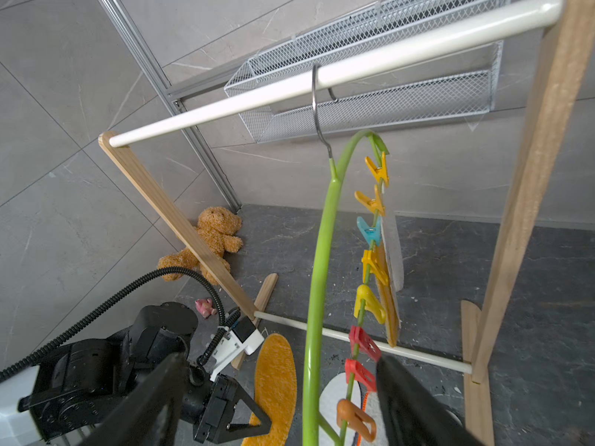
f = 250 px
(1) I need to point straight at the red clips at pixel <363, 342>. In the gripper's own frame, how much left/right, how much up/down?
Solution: 7 cm to the right; 11 cm down.
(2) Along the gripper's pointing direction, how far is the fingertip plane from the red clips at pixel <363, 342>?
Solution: ~10 cm.
